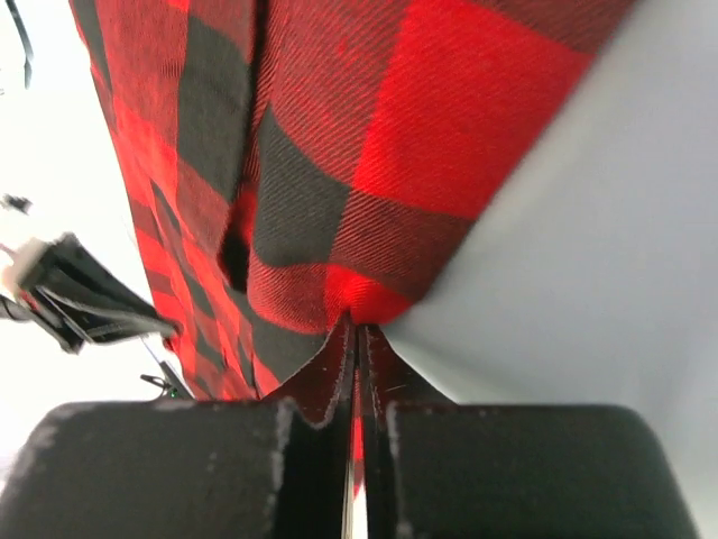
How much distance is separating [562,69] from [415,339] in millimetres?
91

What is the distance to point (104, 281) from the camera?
0.41 metres

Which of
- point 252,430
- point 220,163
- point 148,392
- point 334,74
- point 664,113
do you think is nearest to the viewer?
point 252,430

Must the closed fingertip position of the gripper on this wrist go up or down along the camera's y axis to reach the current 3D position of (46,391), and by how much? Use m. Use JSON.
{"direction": "down", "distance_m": 0.237}

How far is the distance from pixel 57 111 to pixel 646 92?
1.864 ft

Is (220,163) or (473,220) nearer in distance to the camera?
(473,220)

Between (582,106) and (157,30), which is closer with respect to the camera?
(582,106)

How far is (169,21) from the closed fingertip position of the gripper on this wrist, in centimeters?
12.5

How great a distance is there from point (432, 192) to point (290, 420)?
3.11 inches

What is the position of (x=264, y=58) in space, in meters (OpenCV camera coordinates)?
(-0.029, -0.061, 0.132)

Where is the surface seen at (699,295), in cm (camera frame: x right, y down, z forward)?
(6.0, 0.6, 7.7)

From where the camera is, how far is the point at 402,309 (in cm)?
13.7

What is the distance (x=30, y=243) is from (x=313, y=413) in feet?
1.26

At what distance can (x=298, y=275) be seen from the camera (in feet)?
0.48

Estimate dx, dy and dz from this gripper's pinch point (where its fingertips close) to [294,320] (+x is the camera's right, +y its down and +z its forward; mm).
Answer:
(-23, 4, 11)

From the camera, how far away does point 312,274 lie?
5.63 inches

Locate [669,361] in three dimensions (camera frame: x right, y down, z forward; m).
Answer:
(0.061, 0.019, 0.086)

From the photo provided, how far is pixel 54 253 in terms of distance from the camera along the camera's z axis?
382 millimetres

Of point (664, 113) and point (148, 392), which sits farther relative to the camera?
point (148, 392)

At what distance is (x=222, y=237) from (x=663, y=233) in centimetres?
16.2

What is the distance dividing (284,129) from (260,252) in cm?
4.9

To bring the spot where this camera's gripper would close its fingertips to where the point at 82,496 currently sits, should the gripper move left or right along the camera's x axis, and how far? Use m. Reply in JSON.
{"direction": "left", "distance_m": 0.018}

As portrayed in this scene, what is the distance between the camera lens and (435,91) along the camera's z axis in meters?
0.09

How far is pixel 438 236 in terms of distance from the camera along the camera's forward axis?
4.52 inches

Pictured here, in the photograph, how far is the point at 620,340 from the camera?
9.3 cm

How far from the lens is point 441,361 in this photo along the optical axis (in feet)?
0.46

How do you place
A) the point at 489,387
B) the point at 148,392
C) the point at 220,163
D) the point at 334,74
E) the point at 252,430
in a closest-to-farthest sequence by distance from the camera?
the point at 252,430 < the point at 334,74 < the point at 489,387 < the point at 220,163 < the point at 148,392
